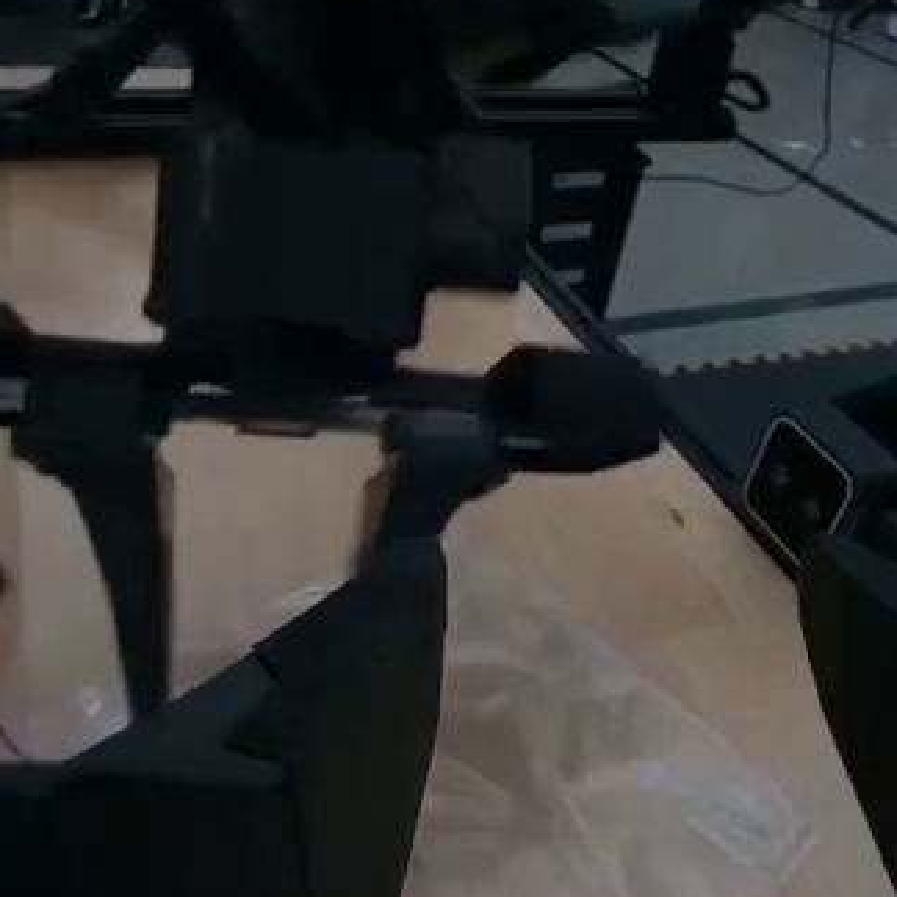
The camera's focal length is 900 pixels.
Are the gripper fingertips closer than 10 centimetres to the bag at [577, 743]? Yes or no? No.
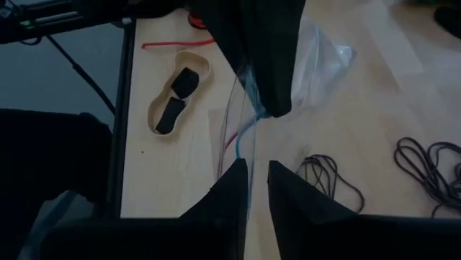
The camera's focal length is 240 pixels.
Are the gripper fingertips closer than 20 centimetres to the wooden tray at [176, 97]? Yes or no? No.
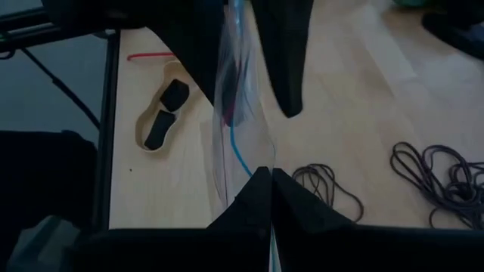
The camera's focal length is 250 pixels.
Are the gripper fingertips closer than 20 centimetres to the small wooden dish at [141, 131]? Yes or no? No.
